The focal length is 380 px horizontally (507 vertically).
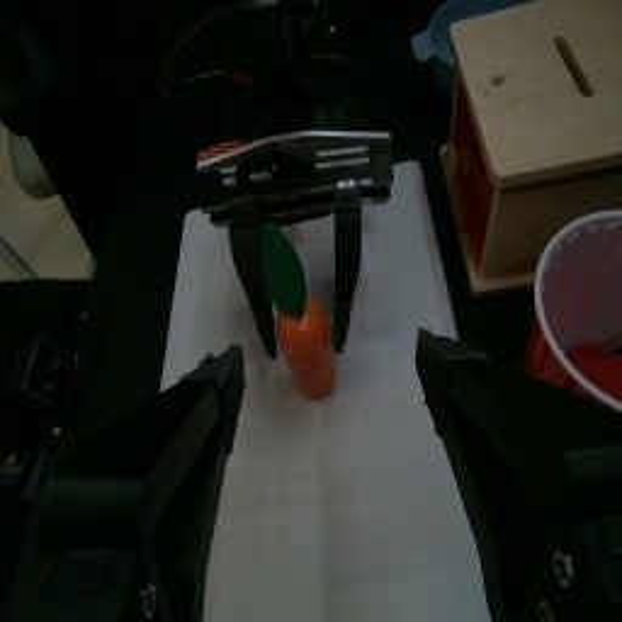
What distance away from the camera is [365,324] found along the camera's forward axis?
34.9 cm

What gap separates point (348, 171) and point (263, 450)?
0.179 metres

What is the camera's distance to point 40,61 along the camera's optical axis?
615mm

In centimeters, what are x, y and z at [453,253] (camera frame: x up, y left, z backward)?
(4.0, -13.4, -36.7)

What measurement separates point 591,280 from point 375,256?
18.2 centimetres

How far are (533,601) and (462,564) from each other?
19.1cm

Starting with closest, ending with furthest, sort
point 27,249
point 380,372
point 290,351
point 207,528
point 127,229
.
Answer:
point 207,528 < point 290,351 < point 380,372 < point 127,229 < point 27,249

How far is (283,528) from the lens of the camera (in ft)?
0.932

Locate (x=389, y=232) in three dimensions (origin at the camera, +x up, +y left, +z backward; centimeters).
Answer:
(6.0, -7.9, -39.2)

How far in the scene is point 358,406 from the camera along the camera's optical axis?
12.43 inches

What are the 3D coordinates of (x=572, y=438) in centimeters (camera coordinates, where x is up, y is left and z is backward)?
(-1.9, -5.2, -7.6)

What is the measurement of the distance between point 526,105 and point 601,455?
267mm

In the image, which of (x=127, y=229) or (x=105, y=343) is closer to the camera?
(x=105, y=343)

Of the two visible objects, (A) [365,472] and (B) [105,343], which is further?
(B) [105,343]

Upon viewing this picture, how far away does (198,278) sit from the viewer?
414 mm

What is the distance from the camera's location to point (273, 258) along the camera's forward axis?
23.6cm

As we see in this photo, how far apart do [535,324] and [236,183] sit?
211mm

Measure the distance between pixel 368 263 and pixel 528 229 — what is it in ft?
0.464

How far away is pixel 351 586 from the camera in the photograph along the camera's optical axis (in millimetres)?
259

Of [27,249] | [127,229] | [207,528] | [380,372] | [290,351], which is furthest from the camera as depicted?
[27,249]

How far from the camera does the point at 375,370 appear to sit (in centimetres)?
32.7

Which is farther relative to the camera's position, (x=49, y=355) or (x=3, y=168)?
(x=3, y=168)

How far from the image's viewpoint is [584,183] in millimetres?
265
